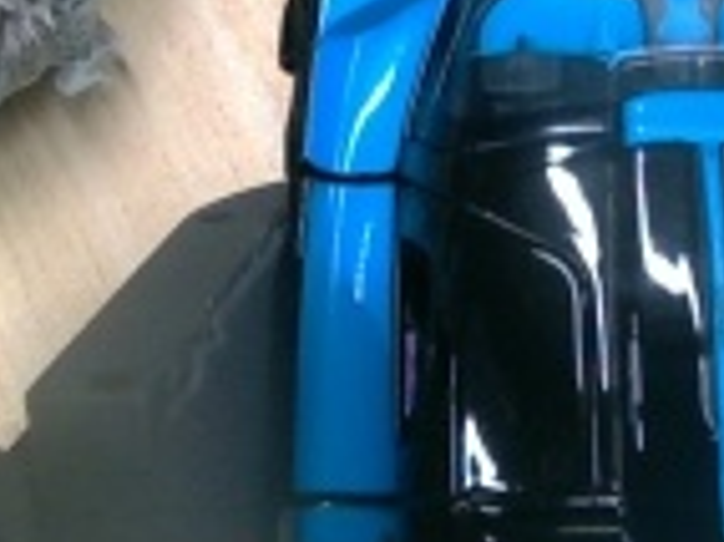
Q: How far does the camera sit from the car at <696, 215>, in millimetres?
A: 66 millimetres
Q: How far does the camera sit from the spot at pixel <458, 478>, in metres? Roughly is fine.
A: 0.07 metres
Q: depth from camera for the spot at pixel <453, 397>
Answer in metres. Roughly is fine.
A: 0.07 metres
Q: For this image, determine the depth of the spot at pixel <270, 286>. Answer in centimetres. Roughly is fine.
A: 8 centimetres
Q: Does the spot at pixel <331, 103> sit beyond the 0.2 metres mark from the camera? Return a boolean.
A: false
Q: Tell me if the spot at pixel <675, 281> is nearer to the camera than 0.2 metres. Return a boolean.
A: true
